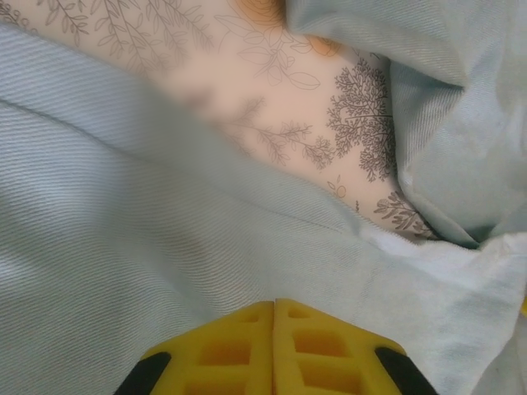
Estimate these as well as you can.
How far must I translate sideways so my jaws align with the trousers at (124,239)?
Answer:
Left 60 millimetres
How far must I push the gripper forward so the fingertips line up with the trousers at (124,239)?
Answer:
40 millimetres
